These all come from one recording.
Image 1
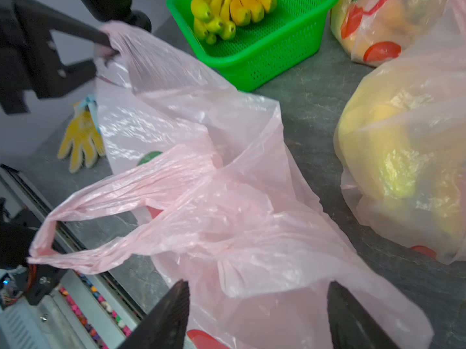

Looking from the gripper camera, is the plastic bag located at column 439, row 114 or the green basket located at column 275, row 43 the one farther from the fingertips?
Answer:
the green basket
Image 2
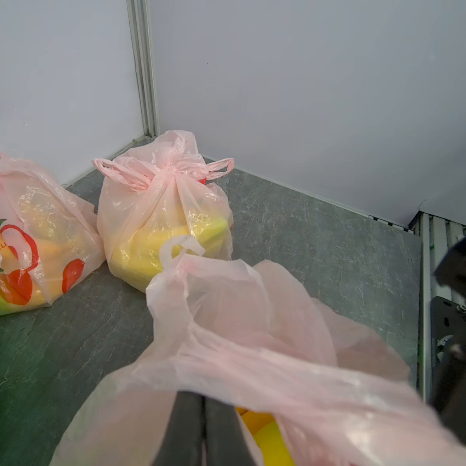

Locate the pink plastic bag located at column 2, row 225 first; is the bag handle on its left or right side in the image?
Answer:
right
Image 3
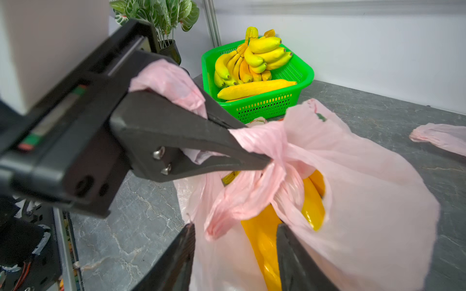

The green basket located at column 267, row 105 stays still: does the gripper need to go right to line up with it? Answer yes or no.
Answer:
yes
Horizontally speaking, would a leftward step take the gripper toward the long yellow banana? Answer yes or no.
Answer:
no
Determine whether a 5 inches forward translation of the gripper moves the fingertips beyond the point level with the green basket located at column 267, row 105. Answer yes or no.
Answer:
no
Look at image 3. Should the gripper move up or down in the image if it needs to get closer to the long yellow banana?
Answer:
up
